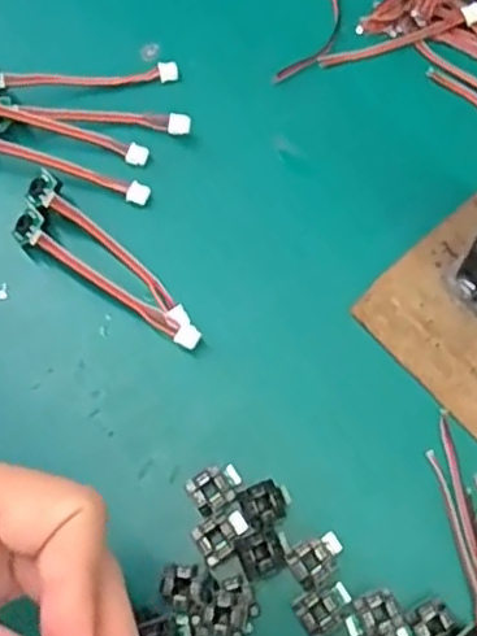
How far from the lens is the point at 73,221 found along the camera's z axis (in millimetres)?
315

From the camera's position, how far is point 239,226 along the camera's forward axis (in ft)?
1.064

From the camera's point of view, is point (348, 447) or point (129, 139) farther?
point (129, 139)

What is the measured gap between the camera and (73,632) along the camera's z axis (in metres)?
0.190

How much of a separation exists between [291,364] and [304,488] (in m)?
0.046

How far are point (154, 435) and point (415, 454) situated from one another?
0.095 meters

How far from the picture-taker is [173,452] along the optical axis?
0.293 metres

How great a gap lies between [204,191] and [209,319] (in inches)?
2.25

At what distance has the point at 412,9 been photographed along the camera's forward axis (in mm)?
333

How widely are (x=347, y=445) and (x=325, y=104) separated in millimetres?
149

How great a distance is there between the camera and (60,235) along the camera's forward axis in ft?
1.028

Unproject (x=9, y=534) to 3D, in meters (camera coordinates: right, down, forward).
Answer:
(-0.055, 0.052, 0.197)

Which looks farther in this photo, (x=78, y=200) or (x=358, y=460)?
(x=78, y=200)

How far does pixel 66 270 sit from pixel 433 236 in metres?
0.148

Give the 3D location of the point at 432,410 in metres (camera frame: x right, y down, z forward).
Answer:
(0.072, 0.034, 0.292)

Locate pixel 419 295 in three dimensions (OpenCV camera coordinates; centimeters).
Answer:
(7.1, -0.9, 30.5)

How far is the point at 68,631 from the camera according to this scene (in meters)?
0.190

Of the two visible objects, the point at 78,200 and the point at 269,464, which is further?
the point at 78,200

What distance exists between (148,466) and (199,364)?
0.140 feet

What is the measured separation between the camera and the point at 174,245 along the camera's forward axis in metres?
0.323

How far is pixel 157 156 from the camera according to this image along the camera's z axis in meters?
0.332
